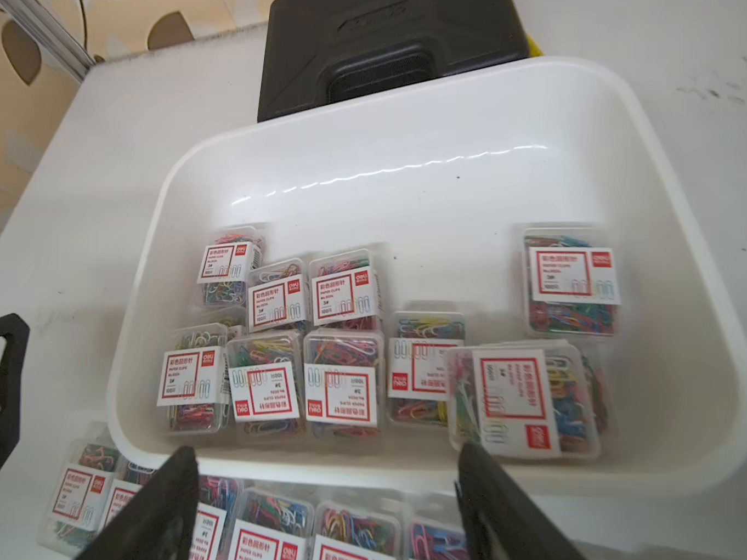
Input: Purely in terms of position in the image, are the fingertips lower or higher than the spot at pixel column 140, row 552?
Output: higher
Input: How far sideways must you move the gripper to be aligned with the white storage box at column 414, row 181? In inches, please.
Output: 3.0 to the right
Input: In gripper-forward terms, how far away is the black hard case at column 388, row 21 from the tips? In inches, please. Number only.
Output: 13.2
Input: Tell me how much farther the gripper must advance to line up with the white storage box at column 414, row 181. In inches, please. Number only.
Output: 10.1
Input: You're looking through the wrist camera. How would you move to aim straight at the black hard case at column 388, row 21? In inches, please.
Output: 2.2 to the right, then 4.7 up
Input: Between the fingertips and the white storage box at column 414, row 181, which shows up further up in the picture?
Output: the white storage box at column 414, row 181
